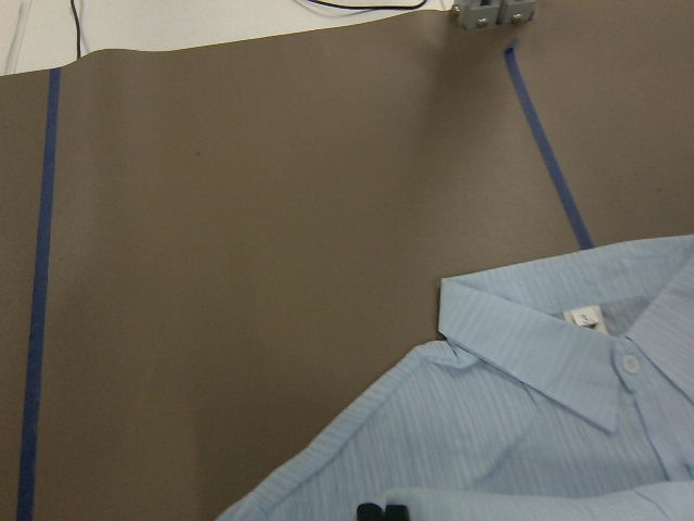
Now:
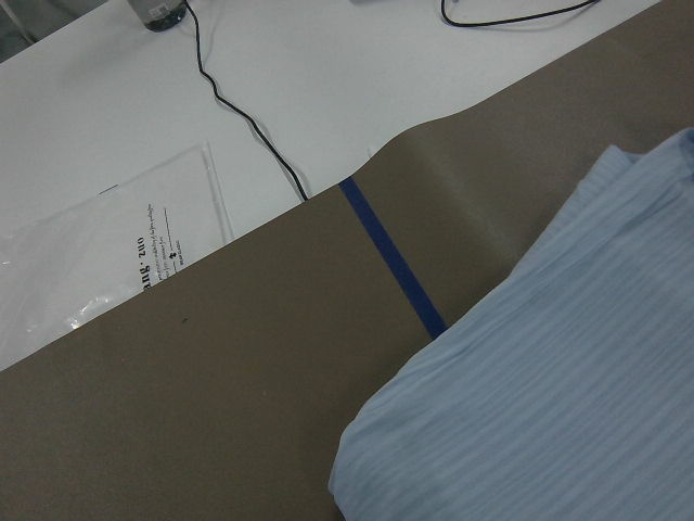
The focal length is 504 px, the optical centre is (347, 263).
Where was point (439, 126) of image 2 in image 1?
[138, 57]
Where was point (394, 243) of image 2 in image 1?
[59, 126]
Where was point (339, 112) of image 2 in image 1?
[147, 16]
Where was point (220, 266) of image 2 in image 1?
out of view
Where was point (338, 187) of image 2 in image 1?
[48, 72]
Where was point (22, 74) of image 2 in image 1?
out of view
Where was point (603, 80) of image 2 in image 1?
[255, 70]
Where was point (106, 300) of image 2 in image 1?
out of view
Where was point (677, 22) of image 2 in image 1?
[326, 49]
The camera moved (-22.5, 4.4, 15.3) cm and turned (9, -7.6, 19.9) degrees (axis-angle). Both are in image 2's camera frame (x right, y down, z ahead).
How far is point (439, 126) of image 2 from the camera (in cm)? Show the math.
In image 1: (138, 57)
Lens distortion: small
Without the rotation = (138, 57) rotated by (-9, 7.6, -19.9) degrees = (179, 215)
Disparity in x = 179 - 439 = -260 px
Pixels from centre = 179 - 347 = -168 px
Depth = (focal length * move right - pixels from centre * move ahead) / disparity = (504 * (-22.5) - (-168) * 15.3) / (-260) = (-11340 - (-2570.4)) / (-260) = -8769.6 / (-260) = 33.7 cm
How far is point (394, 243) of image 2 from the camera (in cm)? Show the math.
In image 1: (59, 126)
Lens distortion: small
Without the rotation = (59, 126) rotated by (-9, 7.6, -19.9) degrees = (131, 299)
Disparity in x = 131 - 394 = -263 px
Pixels from centre = 131 - 347 = -216 px
Depth = (focal length * move right - pixels from centre * move ahead) / disparity = (504 * (-22.5) - (-216) * 15.3) / (-263) = (-11340 - (-3304.8)) / (-263) = -8035.2 / (-263) = 30.6 cm
